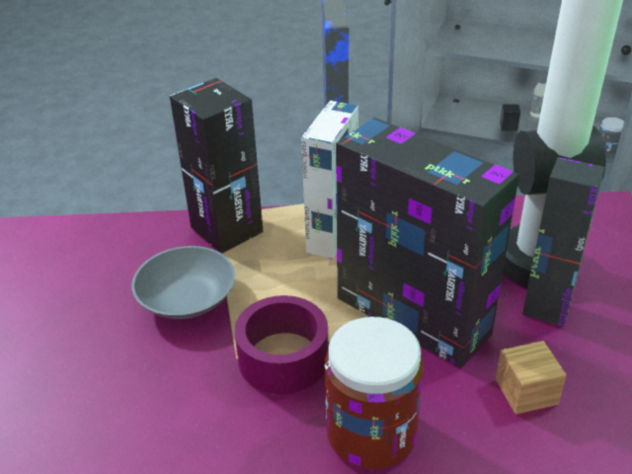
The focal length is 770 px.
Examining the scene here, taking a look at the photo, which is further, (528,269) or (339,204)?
(528,269)

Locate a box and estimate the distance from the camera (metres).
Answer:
(324, 175), 0.890 metres

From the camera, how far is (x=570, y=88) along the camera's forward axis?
30.27 inches

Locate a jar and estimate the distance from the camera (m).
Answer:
(373, 392), 0.662 m

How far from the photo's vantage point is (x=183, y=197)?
2677 mm

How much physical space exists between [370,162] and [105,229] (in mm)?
439

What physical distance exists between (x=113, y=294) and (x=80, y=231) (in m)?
0.143

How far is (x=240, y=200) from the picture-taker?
3.136 feet

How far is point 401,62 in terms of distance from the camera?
249.8cm

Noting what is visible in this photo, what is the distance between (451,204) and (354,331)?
147mm

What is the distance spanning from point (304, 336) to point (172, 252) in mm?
203

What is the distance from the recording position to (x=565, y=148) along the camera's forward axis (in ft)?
2.665

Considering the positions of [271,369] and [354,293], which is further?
[354,293]

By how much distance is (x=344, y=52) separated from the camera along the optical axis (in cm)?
222.9

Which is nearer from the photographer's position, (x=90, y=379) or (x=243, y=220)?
(x=90, y=379)

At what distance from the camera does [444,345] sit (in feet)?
2.693

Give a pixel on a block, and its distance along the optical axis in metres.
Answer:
[530,377], 0.754 metres

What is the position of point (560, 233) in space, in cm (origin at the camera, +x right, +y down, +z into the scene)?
(25.2, -0.4, 79.9)

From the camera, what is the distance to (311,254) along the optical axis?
0.976 metres

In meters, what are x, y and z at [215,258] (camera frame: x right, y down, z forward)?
(-0.122, 0.026, 0.936)
